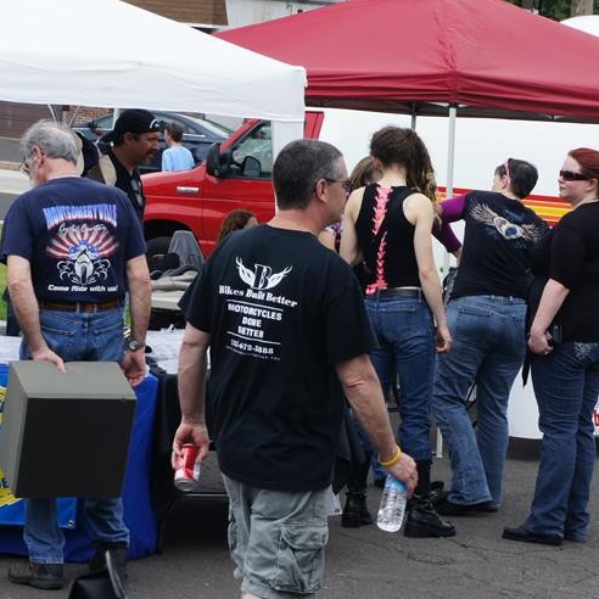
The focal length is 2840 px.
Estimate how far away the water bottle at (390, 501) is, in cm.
755.0
